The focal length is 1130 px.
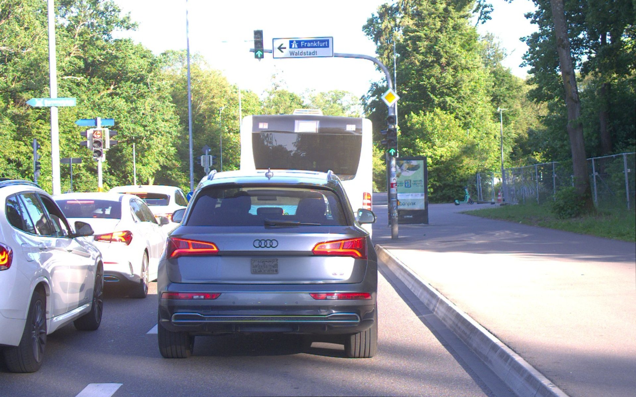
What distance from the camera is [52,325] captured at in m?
9.33

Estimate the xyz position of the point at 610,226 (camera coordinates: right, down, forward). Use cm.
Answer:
(726, 78, 2796)

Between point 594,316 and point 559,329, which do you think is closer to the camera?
point 559,329

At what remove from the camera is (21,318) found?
27.9 ft

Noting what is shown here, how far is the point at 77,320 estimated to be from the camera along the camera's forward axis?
10.2m

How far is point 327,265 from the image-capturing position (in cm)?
891

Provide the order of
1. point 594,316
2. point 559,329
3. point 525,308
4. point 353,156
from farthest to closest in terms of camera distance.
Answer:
point 353,156, point 525,308, point 594,316, point 559,329

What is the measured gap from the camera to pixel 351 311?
8888mm

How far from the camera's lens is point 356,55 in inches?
1269

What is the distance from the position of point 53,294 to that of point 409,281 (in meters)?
9.39

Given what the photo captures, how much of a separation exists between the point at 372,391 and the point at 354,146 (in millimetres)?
12869

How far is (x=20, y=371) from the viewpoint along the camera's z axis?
8.64 meters

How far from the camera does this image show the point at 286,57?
106ft

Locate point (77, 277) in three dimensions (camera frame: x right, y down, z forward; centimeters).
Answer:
(-215, 74, 1021)

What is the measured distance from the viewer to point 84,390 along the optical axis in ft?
27.9

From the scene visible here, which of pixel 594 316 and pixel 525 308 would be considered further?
pixel 525 308

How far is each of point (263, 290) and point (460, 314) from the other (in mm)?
3957

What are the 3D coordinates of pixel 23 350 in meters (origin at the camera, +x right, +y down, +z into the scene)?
(-2.25, 1.19, 8.71)

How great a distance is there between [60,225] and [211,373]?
2054 millimetres

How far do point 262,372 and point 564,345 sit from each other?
8.27 feet

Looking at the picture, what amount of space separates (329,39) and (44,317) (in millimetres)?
23859

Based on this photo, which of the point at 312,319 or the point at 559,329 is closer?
the point at 312,319

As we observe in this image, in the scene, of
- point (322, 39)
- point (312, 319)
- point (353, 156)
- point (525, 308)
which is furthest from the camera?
point (322, 39)
